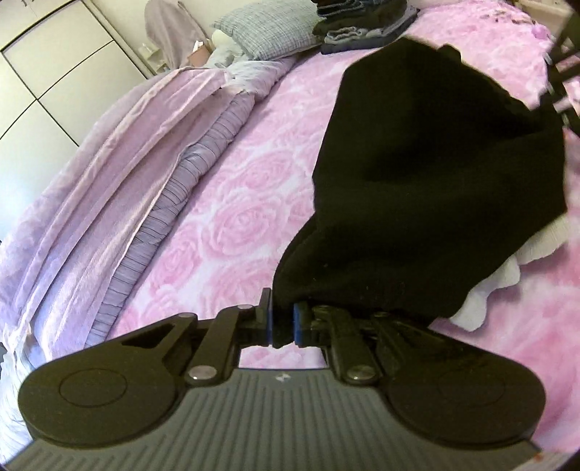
Measured point to point, the pink rose-patterned bedspread at (236,217) and point (233,112) are 13.1 inches apart.
The distance from the camera to the pink rose-patterned bedspread at (236,217) is 16.1 inches.
The real-world distance between the rumpled lilac duvet at (108,180) and point (136,200) is approximately 2.6 inches.
Between the checked pillow at (268,28) and the rumpled lilac duvet at (108,180), the lens is nearest to the rumpled lilac duvet.
The depth of point (498,370) is 2.0 inches.
